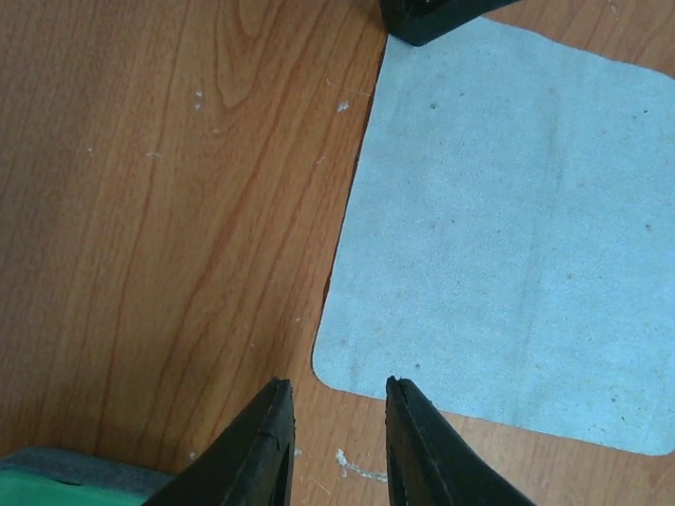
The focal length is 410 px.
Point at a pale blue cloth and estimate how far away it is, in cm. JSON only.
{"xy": [502, 278], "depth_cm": 14.4}
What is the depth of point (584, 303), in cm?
14.7
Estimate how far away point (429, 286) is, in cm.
14.0
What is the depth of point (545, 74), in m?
0.152
